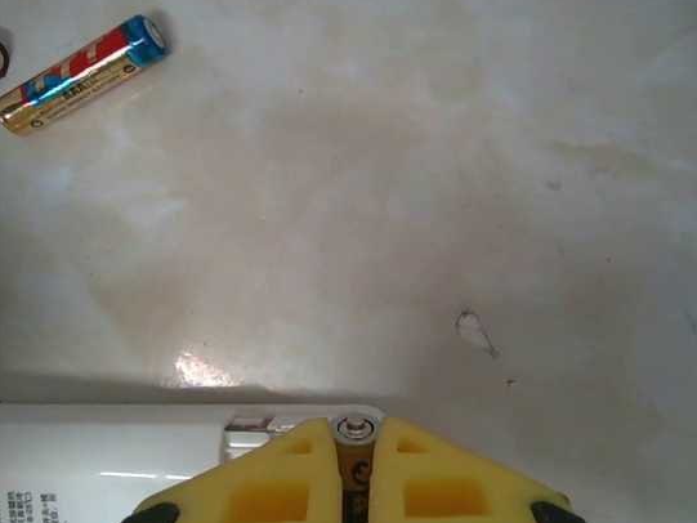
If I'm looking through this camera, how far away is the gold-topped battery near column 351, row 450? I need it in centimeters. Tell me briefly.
Roughly 8.1 cm from the viewpoint.
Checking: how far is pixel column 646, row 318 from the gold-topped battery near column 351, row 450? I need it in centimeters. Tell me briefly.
Around 7.1 cm, point to point.
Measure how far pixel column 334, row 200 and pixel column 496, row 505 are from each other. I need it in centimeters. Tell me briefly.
Estimated: 7.3 cm.
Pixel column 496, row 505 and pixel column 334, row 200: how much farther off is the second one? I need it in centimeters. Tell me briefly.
5.3 cm behind.
